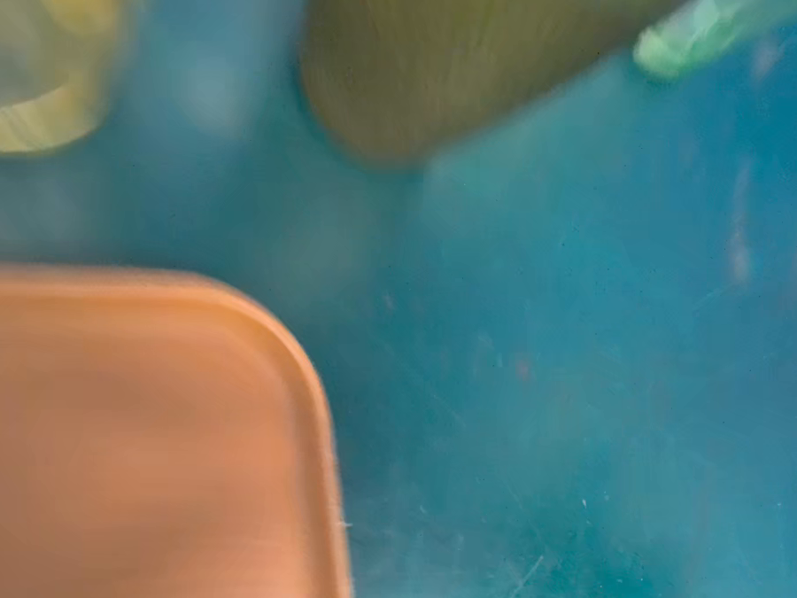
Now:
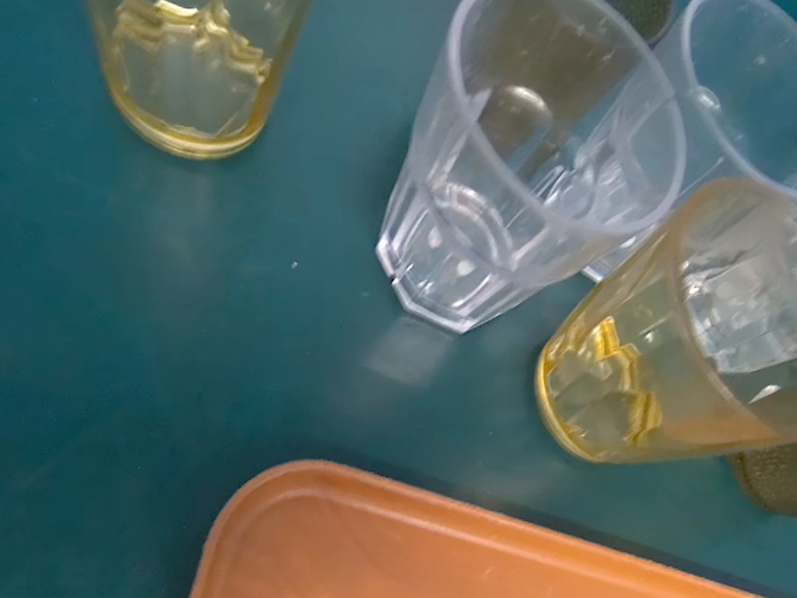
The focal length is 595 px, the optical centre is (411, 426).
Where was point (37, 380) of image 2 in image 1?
out of view
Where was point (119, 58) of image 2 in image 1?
out of view
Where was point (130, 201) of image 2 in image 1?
out of view
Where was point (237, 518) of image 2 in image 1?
out of view
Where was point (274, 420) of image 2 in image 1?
out of view
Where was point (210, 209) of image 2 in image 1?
out of view
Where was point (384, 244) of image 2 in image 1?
out of view
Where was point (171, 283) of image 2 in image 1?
out of view
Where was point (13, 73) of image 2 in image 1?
out of view
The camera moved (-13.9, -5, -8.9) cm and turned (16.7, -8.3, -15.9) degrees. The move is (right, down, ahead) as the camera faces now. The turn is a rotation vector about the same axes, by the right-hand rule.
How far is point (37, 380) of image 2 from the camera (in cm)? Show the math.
Same point in image 1: out of view, so can't triangulate
Estimated depth: about 18.5 cm
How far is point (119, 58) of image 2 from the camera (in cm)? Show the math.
Same point in image 1: out of view, so can't triangulate
Estimated depth: about 18.6 cm
